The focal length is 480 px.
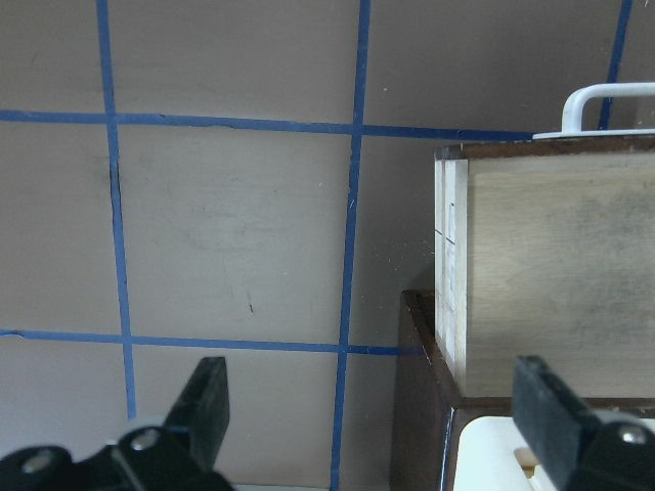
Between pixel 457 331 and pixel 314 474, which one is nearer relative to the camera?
pixel 457 331

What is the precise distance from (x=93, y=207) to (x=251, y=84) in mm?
203

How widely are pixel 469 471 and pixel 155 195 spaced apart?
1.231 feet

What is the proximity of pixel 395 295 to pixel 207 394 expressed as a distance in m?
0.40

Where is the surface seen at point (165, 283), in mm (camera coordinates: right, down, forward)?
(-181, 42, 507)

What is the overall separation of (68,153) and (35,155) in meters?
0.03

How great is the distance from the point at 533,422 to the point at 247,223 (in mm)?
396

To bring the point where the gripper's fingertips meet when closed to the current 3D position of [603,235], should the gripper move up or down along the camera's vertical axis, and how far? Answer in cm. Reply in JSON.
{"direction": "up", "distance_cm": 4.5}

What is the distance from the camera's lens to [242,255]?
0.50 meters

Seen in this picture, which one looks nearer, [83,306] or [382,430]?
[83,306]

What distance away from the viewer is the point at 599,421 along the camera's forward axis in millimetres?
106

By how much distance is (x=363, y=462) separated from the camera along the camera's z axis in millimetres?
568

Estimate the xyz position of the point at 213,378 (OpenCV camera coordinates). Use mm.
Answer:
(-33, 36, 129)

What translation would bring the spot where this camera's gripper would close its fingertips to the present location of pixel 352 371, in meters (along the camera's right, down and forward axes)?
(0.007, 0.104, 0.377)

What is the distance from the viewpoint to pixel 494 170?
14.24 inches

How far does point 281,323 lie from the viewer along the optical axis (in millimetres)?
520

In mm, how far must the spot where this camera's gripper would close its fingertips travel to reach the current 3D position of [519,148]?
191

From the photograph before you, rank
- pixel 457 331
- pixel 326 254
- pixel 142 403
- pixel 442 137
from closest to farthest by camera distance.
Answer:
pixel 457 331
pixel 442 137
pixel 326 254
pixel 142 403

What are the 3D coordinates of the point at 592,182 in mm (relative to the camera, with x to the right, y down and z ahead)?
(195, -47, 364)

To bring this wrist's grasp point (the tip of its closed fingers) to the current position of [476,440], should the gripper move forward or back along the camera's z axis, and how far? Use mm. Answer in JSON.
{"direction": "forward", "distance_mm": 137}

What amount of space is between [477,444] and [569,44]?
14.57 inches

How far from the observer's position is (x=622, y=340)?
1.266 feet

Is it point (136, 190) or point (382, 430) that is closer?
point (136, 190)

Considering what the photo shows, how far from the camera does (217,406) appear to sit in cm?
13.2

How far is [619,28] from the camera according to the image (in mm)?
443

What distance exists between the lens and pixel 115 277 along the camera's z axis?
0.51 meters

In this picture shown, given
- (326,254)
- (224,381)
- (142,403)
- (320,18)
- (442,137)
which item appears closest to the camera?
(224,381)
